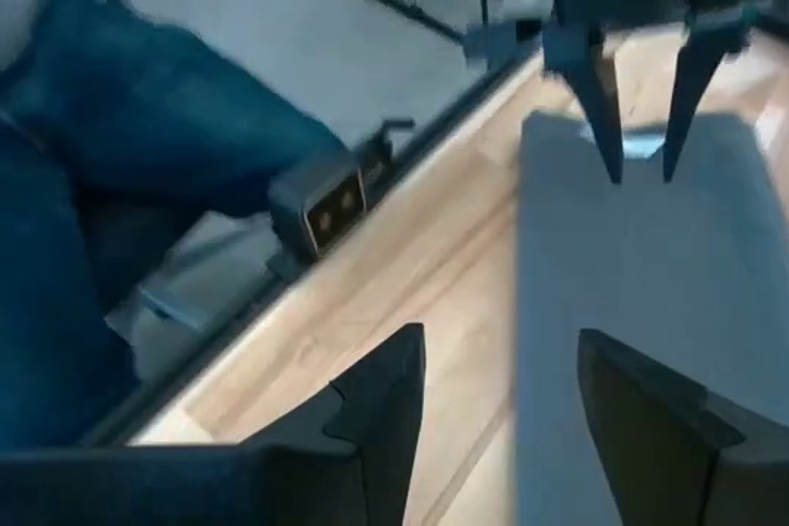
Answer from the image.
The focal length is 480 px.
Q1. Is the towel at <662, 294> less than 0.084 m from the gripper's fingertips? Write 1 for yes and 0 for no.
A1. 0

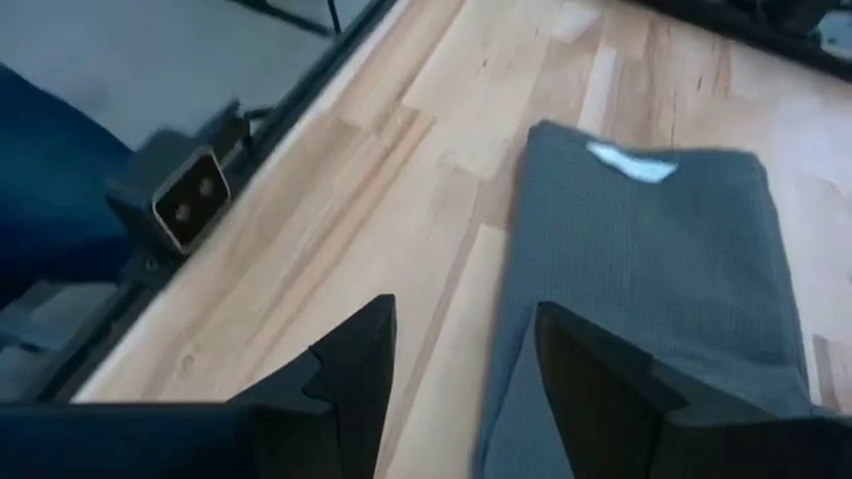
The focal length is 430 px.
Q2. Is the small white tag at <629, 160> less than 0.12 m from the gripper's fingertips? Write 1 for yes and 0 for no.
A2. 0

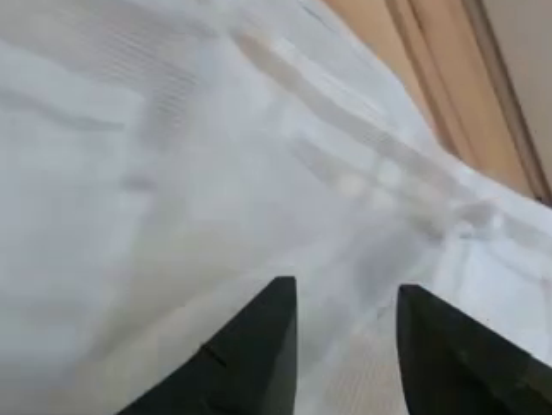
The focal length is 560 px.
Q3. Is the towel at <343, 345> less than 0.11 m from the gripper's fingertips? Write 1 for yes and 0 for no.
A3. 1

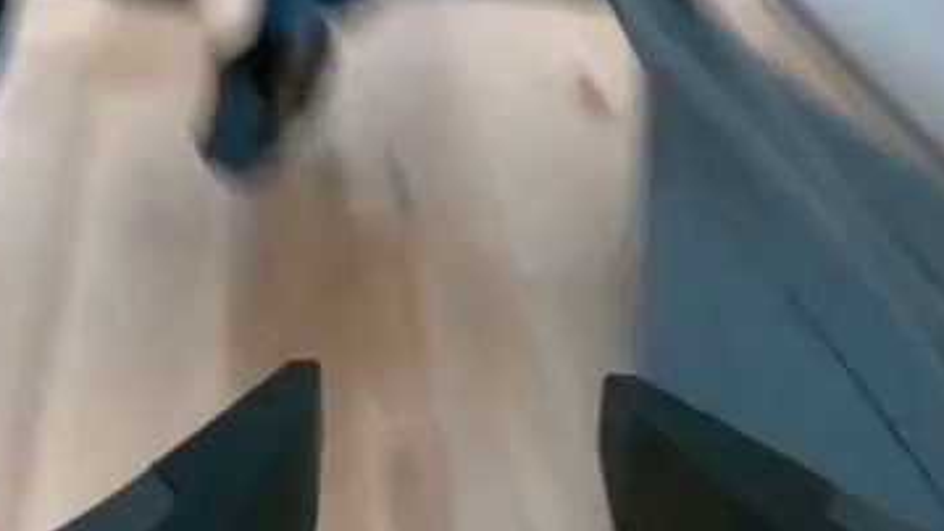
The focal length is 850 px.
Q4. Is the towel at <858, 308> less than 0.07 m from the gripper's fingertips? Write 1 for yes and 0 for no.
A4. 0

